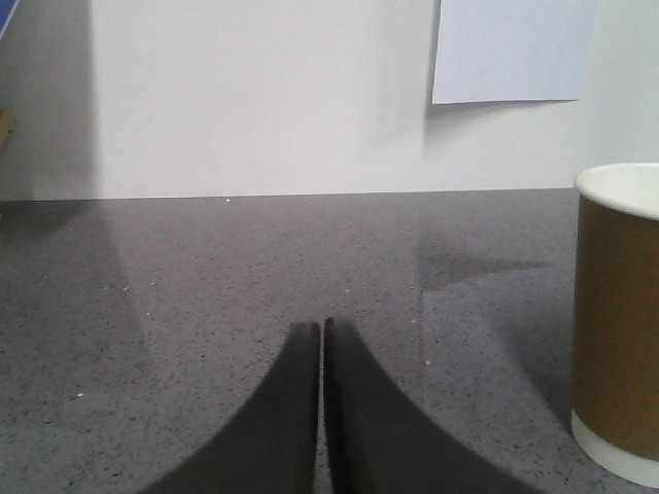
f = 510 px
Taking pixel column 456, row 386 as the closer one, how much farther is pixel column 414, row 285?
11.6 cm
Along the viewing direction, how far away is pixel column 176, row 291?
39.8 cm
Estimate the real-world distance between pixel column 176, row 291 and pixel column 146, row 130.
31.0 cm
